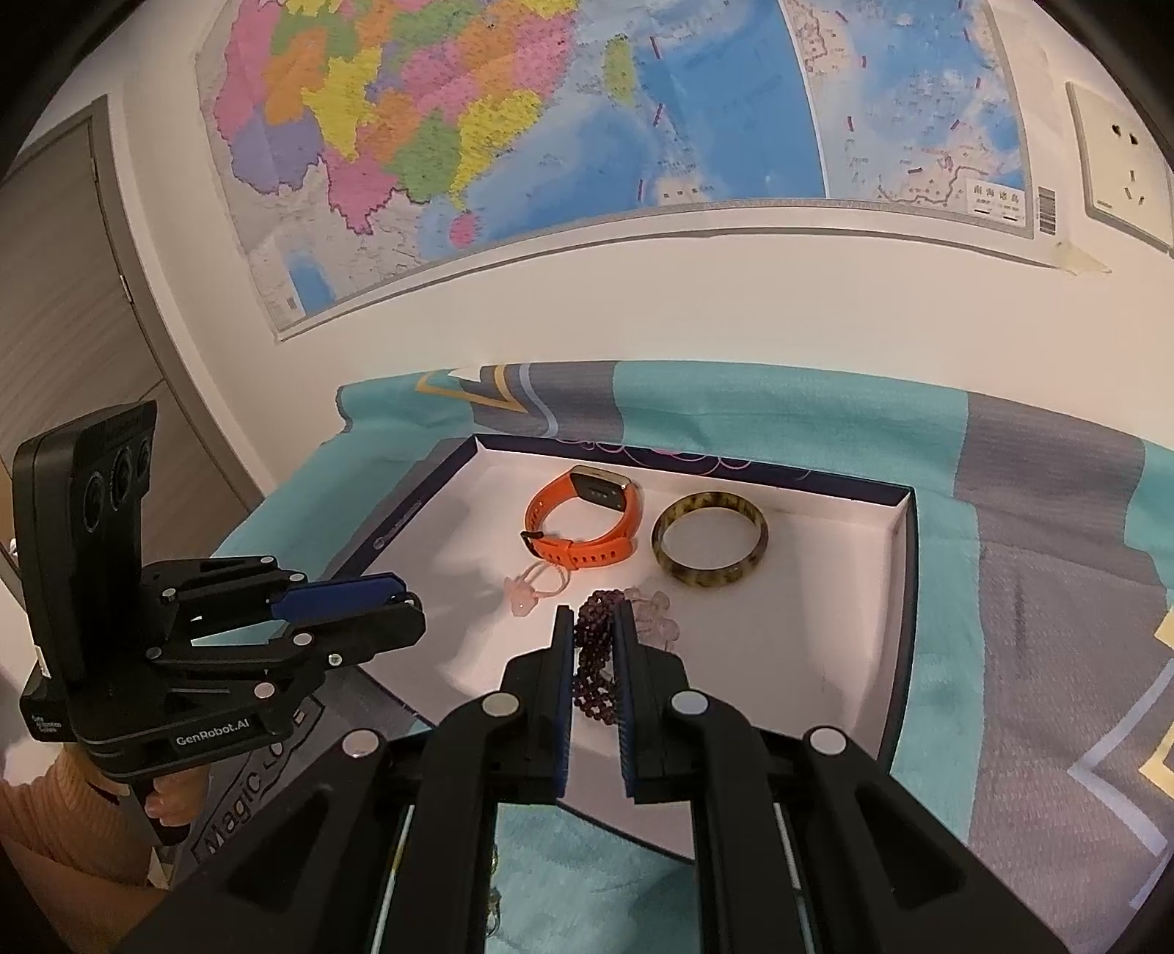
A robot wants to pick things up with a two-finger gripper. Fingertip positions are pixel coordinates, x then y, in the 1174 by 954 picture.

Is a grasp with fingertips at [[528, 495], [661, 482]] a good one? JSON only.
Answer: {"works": false, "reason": "slips"}

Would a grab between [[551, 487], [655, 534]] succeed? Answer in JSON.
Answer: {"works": true}

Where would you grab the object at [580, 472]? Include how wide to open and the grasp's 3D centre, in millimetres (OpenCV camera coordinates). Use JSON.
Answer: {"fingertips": [[517, 525], [659, 522]], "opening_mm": 89, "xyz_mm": [-3, 10, 262]}

